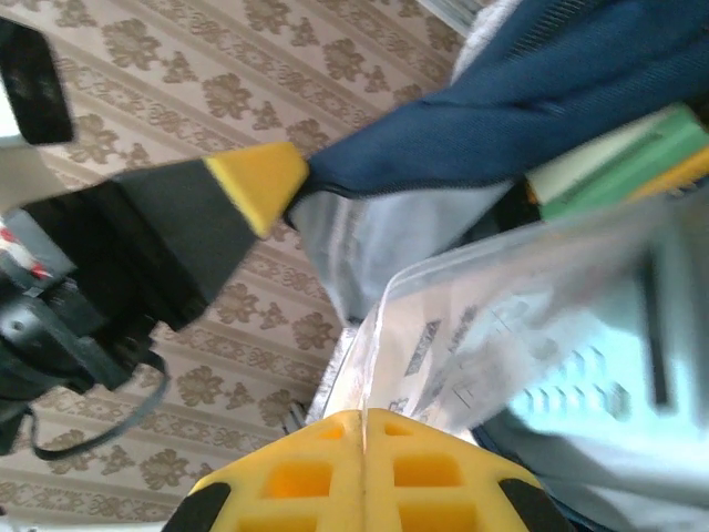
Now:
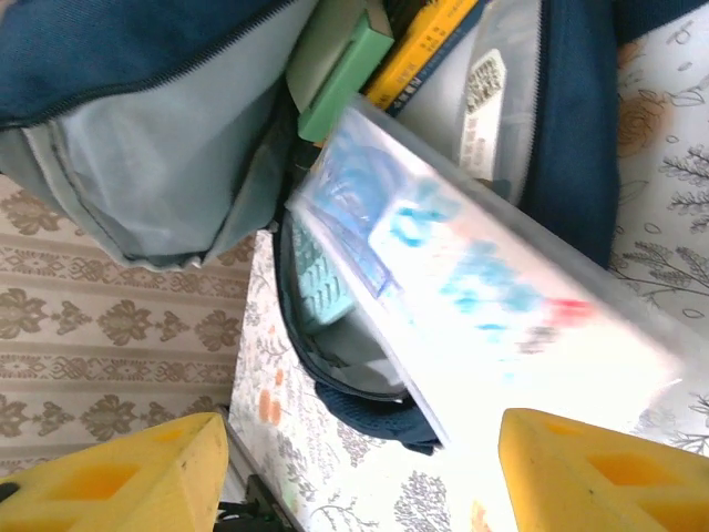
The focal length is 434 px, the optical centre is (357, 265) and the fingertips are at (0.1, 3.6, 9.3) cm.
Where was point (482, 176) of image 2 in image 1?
out of view
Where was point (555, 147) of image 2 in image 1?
out of view
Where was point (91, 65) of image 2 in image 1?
[445, 164]
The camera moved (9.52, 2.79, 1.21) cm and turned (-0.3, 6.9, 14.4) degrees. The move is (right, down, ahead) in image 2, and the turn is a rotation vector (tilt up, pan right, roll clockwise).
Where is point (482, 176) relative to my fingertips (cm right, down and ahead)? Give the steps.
Same point in image 1: out of view, so can't triangulate
Estimated depth ≈ 20.5 cm
Right of the camera = (x - centre x) · depth / focal length = (482 - 357) · 20.5 / 434 = 5.9 cm
Down from the camera = (y - centre y) · depth / focal length = (176 - 265) · 20.5 / 434 = -4.2 cm
From the fingertips = (right, down, depth) - fingertips = (5.9, -4.2, 20.5) - (0.1, 3.6, 9.3) = (5.8, -7.8, 11.2) cm
Between the fingers? no
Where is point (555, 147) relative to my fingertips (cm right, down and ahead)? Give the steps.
Same point in image 1: out of view, so can't triangulate
Estimated depth ≈ 18.0 cm
Right of the camera = (x - centre x) · depth / focal length = (555 - 357) · 18.0 / 434 = 8.2 cm
Down from the camera = (y - centre y) · depth / focal length = (147 - 265) · 18.0 / 434 = -4.9 cm
From the fingertips = (right, down, depth) - fingertips = (8.2, -4.9, 18.0) - (0.1, 3.6, 9.3) = (8.1, -8.5, 8.7) cm
Between the fingers? no
